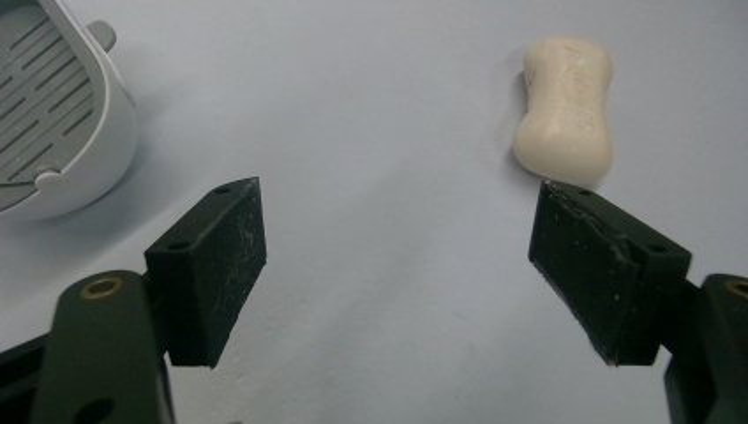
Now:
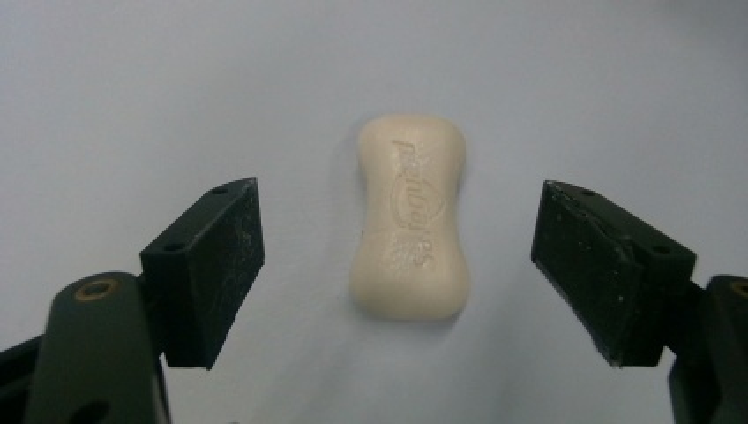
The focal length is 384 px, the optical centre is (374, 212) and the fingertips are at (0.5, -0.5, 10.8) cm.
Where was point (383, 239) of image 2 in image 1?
[553, 107]
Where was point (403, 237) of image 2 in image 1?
[569, 108]
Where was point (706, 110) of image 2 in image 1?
out of view
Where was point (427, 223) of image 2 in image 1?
[589, 103]
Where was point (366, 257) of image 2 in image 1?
[531, 123]
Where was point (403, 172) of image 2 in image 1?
[571, 68]
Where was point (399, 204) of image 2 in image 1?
[568, 86]
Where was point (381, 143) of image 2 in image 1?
[554, 46]
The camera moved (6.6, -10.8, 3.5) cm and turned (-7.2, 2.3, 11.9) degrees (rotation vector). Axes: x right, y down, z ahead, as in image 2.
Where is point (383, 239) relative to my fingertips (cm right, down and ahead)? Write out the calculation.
In image 1: (553, 107)
Lens distortion: small
Without the rotation = (553, 107) rotated by (7.2, -2.3, -11.9) degrees = (512, 21)
Shift in y = 21 - 239 = -218 px
Pixels from centre = 21 - 212 = -191 px
Depth = (focal length * move down - pixels from centre * move ahead) / shift = (384 * (-10.8) - (-191) * 3.5) / (-218) = (-4147.2 - (-668.5)) / (-218) = -3478.7 / (-218) = 16.0 cm
Right of the camera = (x - centre x) * depth / focal length = (383 - 374) * 16.0 / 384 = 0.4 cm
Down from the camera = (y - centre y) * depth / focal length = (239 - 212) * 16.0 / 384 = 1.1 cm
Offset = (right, down, depth) - fingertips = (0.4, 1.1, 16.0) - (0.5, -0.5, 10.8) = (-0.1, 1.6, 5.2) cm
Between the fingers? no
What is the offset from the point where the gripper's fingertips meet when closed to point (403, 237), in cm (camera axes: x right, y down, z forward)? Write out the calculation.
In image 1: (569, 108)
Lens distortion: small
Without the rotation = (569, 108) rotated by (7.2, -2.3, -11.9) degrees = (528, 19)
Shift in y = 19 - 237 = -218 px
Pixels from centre = 19 - 212 = -193 px
Depth = (focal length * move down - pixels from centre * move ahead) / shift = (384 * (-10.8) - (-193) * 3.5) / (-218) = (-4147.2 - (-675.5)) / (-218) = -3471.7 / (-218) = 15.9 cm
Right of the camera = (x - centre x) * depth / focal length = (403 - 374) * 15.9 / 384 = 1.2 cm
Down from the camera = (y - centre y) * depth / focal length = (237 - 212) * 15.9 / 384 = 1.0 cm
Offset = (right, down, depth) - fingertips = (1.2, 1.0, 15.9) - (0.5, -0.5, 10.8) = (0.7, 1.5, 5.1) cm
Between the fingers? no
